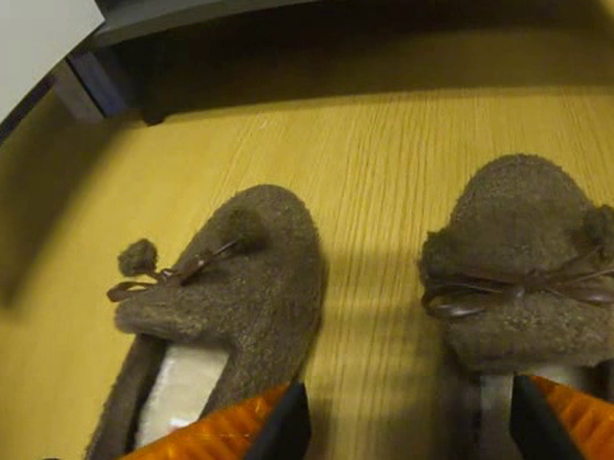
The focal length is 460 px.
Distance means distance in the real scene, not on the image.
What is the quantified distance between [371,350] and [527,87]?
25.0 cm

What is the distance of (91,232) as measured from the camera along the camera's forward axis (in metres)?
0.344

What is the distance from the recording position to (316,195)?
295 mm

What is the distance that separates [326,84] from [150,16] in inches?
6.47

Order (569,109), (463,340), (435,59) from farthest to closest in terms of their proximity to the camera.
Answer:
(435,59) > (569,109) > (463,340)

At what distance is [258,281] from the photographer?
0.649 feet

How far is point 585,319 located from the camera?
13.2 centimetres

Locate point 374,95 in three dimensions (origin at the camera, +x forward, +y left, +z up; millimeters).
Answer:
(340, -51, 121)

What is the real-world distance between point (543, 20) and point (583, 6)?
6.8cm

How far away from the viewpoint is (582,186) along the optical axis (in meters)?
0.235

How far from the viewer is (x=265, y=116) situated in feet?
1.191

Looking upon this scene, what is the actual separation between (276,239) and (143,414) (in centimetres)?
11.6

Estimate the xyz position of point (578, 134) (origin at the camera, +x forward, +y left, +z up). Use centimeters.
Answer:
(25.8, -18.3, 7.2)

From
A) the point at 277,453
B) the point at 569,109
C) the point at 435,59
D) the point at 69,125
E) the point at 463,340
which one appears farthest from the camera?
the point at 69,125

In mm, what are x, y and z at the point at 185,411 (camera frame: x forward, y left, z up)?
(185, 58, -93)

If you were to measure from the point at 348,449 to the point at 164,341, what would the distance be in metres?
0.104

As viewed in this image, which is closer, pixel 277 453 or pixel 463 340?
pixel 277 453

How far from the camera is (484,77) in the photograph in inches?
12.55

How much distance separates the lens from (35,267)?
0.342 metres

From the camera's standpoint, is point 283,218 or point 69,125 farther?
point 69,125

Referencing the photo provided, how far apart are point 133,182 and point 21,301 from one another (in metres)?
0.155

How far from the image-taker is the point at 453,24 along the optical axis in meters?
0.378

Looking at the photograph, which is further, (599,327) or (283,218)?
(283,218)
